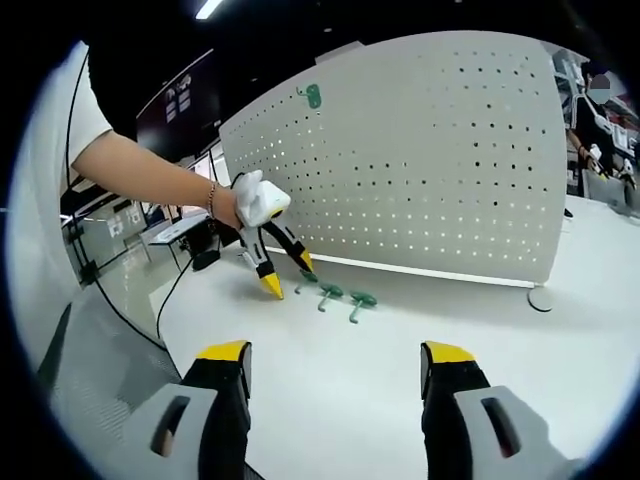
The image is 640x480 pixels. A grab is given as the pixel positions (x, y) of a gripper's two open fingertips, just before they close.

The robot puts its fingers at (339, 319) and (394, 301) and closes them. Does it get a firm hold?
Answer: No

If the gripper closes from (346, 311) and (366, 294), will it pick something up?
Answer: Yes

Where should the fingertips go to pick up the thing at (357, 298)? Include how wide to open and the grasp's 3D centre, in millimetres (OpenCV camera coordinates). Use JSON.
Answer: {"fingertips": [[336, 309], [389, 294]], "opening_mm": 81, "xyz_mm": [46, 82, 298]}

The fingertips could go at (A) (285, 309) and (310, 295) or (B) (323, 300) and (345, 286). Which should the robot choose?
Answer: B

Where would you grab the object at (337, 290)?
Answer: [[317, 300], [344, 283]]

